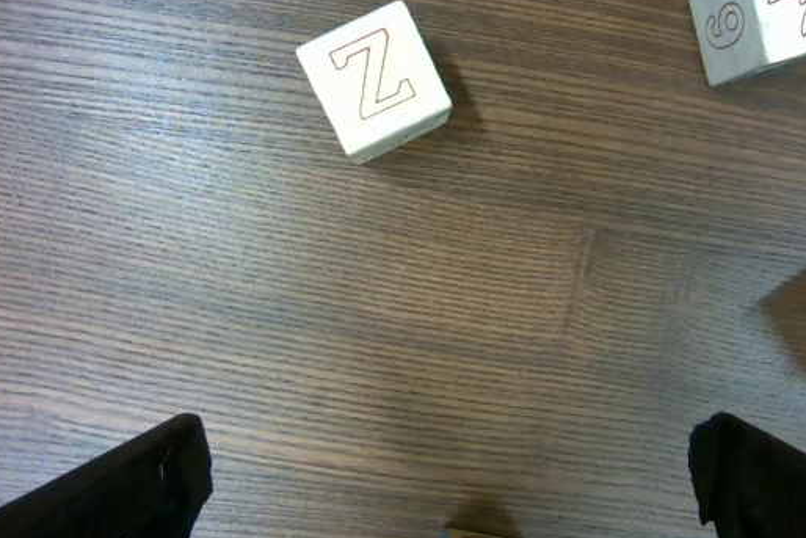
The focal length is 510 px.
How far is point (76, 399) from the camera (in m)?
0.161
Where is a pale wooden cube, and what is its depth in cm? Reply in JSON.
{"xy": [769, 19], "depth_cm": 13.6}
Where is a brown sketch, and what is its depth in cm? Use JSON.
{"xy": [725, 25], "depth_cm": 14.8}
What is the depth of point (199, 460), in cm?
9.3
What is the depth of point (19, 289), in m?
0.157
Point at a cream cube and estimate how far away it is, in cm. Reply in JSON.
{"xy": [366, 63], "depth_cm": 13.1}
